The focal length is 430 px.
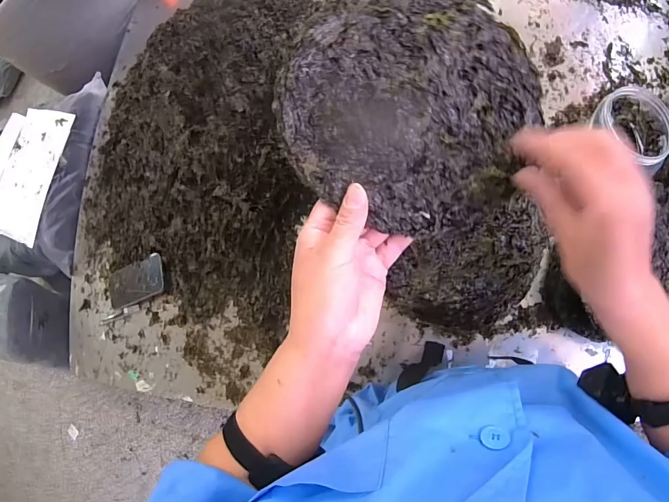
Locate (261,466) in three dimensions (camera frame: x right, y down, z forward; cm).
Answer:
(-5.9, 16.1, 28.9)

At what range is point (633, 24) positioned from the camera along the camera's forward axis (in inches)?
25.01

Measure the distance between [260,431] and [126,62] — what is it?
97.2 cm

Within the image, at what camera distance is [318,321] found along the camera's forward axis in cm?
27.9

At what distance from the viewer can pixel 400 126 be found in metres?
0.292

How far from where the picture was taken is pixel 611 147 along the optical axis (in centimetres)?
20.3

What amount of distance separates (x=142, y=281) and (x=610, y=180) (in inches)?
30.75

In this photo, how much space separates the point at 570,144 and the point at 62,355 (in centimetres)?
113.4

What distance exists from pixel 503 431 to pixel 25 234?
3.162ft

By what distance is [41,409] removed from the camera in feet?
5.437

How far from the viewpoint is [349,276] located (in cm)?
28.4

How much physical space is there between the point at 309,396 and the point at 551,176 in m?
0.214

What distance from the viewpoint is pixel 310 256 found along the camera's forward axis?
291mm

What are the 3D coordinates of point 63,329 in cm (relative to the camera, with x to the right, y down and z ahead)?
(-70.8, 19.8, 93.1)

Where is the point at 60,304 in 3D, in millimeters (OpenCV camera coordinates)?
(-722, 136, 942)

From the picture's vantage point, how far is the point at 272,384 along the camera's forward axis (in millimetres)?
288

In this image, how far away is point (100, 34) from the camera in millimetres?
900

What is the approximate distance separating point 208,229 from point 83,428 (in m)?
1.481
